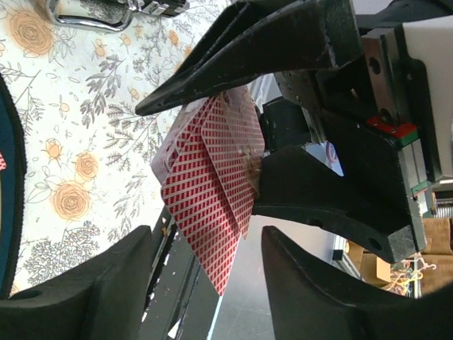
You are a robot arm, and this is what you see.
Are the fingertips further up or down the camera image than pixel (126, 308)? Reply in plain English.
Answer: In the camera image, the fingertips appear further up.
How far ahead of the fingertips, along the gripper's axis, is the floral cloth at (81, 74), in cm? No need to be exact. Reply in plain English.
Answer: 25 centimeters along the approach axis.
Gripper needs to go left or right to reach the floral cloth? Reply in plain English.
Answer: My answer: left.
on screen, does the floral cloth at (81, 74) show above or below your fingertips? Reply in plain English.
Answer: In the camera image, the floral cloth at (81, 74) is above the fingertips.
